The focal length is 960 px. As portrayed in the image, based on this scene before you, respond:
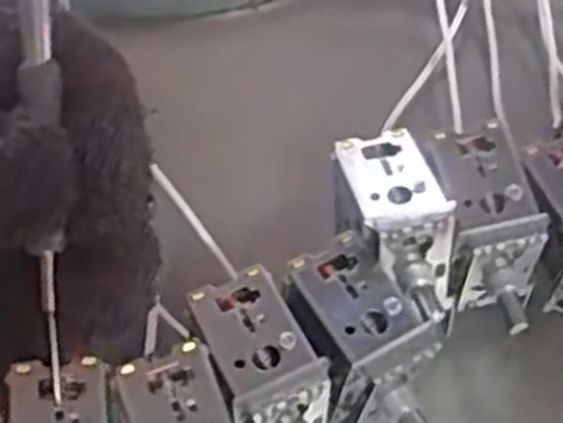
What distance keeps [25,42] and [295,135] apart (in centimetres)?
12.2

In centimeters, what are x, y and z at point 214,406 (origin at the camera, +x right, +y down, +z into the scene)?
(-1.5, 4.5, 22.5)

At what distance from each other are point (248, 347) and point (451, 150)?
0.077m

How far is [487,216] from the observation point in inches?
9.64

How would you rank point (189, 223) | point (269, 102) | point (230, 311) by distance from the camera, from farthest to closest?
point (269, 102) → point (189, 223) → point (230, 311)

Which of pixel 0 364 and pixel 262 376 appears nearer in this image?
pixel 262 376

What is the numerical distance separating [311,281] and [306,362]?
0.021 m

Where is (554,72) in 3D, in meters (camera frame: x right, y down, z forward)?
(0.097, -0.050, 0.336)

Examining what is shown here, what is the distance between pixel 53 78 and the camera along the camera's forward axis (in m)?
0.230

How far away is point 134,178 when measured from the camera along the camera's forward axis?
0.725 feet

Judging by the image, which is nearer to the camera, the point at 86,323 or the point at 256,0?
the point at 86,323

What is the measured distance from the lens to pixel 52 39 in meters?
0.232

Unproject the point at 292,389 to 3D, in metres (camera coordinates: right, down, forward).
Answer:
(0.003, 0.041, 0.223)

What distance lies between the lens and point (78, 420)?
22.6 centimetres

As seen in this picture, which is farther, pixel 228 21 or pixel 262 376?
pixel 228 21

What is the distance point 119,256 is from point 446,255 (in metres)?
0.084

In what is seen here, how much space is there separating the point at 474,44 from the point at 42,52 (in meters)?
0.176

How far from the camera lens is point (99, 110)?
0.227m

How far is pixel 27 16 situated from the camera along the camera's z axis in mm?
230

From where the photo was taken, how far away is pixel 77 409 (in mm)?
227

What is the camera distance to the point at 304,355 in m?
0.230

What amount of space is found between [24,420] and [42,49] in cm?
8.6

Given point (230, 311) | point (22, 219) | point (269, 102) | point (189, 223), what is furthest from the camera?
point (269, 102)
